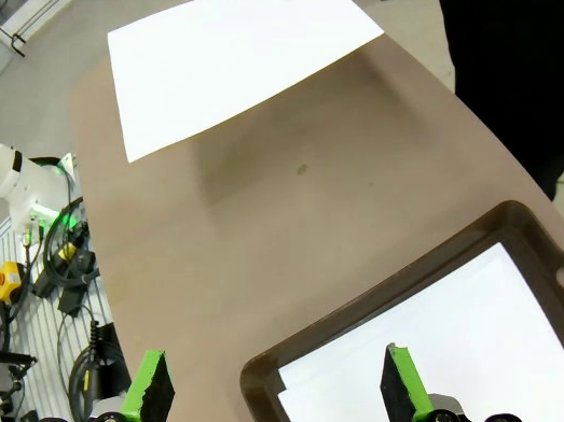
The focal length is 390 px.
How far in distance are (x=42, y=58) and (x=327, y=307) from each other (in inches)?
152.00

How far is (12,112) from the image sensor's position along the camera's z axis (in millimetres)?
2866

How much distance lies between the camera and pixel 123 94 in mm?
420

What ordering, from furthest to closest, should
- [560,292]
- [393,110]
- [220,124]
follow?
[220,124]
[393,110]
[560,292]

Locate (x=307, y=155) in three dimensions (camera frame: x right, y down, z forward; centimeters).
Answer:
(3.6, -7.7, 53.4)

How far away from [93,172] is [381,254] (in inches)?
21.31

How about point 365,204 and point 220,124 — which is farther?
point 220,124

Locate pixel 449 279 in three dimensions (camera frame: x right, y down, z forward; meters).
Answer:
(0.188, 0.074, 0.406)

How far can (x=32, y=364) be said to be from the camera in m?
0.751

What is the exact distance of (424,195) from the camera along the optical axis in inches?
18.05

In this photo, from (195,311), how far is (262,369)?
5.14 inches

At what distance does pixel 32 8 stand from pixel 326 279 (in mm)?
4527

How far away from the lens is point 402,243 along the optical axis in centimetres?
44.5

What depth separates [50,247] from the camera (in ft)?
2.594

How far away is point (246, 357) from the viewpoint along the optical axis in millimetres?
451

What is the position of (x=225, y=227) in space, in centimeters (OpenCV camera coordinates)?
(-7.7, 2.3, 53.1)

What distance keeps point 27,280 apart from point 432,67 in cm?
168.1

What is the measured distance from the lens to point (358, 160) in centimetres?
50.6

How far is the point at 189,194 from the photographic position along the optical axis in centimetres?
57.6

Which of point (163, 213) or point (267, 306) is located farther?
point (163, 213)

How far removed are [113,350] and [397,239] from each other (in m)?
0.554

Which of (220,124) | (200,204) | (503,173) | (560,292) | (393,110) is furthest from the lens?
(220,124)

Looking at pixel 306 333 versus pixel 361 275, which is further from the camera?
pixel 361 275
